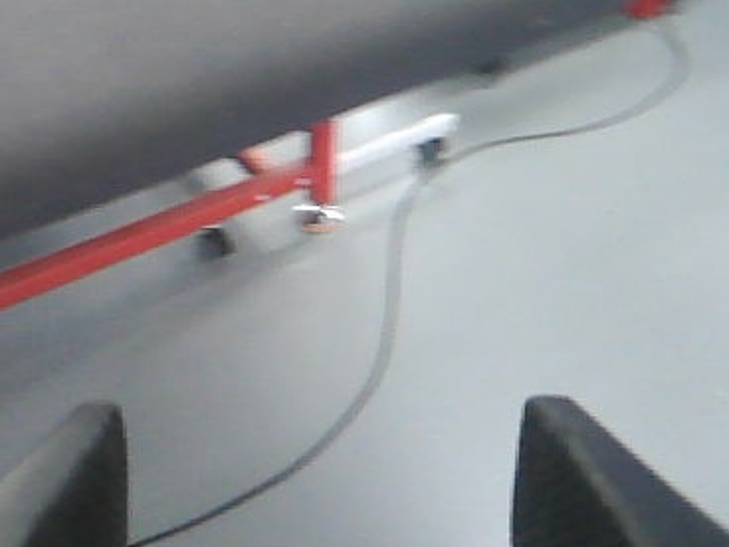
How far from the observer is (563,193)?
6.142 feet

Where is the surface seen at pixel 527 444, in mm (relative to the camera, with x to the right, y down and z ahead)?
(21, 22, 127)

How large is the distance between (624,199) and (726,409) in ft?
1.638

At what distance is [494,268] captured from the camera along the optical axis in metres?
1.713

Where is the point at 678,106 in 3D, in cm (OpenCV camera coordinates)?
(66.4, -35.6, 209.4)

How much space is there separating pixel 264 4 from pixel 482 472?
0.817 metres

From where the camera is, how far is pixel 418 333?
1.597 metres

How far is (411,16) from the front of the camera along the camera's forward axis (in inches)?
32.47

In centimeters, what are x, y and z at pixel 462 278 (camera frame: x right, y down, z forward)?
(16.8, 0.8, 169.5)

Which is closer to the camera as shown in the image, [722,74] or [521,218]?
[521,218]

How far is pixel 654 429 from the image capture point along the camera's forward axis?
1.468 meters

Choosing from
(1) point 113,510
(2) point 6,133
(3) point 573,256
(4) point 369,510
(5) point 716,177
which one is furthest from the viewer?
(5) point 716,177

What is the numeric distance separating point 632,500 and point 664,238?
1.758 metres

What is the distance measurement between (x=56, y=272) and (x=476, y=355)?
0.673 metres

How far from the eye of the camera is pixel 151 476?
4.559 ft

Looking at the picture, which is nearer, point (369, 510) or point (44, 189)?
point (44, 189)

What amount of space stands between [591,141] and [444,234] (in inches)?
16.93

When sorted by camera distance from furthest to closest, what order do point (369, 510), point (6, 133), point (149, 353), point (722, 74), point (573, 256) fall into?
point (722, 74), point (573, 256), point (149, 353), point (369, 510), point (6, 133)

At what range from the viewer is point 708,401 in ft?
4.950

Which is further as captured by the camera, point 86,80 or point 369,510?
point 369,510

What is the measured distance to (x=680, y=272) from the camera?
5.625 ft

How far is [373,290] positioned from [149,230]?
0.389 m

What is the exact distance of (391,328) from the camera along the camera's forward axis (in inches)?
63.29
